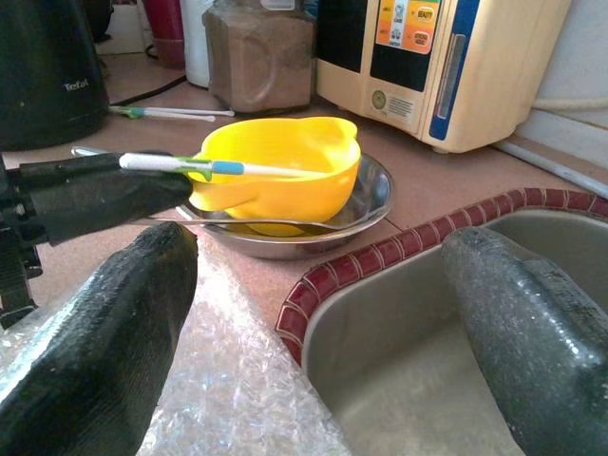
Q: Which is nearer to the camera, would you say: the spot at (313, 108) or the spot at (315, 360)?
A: the spot at (315, 360)
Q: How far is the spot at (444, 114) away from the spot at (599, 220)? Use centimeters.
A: around 16.1 centimeters
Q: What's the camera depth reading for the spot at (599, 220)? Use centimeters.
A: around 32.3 centimeters
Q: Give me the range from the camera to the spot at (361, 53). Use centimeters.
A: around 40.3 centimeters
